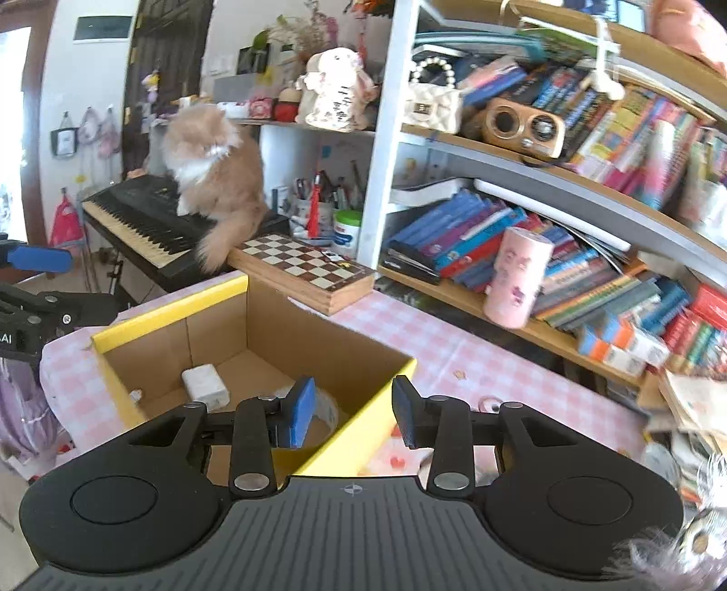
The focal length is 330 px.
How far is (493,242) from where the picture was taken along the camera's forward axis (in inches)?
23.75

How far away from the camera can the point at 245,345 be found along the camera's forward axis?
0.457 metres

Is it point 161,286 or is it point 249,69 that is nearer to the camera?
point 161,286

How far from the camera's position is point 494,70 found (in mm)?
463

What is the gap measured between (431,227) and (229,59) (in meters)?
1.174

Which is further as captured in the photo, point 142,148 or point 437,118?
point 142,148

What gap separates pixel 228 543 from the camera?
1.49 inches

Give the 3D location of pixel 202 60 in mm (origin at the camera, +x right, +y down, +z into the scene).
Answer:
(-702, -1140, 1190)

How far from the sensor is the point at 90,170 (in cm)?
176.9

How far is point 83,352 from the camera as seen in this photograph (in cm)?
37.9

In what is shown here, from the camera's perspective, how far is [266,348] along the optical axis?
0.433m

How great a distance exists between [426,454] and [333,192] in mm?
746

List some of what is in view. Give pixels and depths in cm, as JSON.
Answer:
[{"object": "plug", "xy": [205, 382], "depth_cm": 35.5}, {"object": "roll", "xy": [325, 409], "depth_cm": 36.0}]

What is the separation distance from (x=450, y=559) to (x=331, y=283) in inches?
21.68

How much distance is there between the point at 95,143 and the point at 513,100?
2557 millimetres

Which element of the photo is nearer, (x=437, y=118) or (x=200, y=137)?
(x=437, y=118)

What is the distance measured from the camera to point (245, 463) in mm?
60

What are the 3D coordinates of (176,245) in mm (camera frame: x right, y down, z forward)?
(-399, -128, 698)
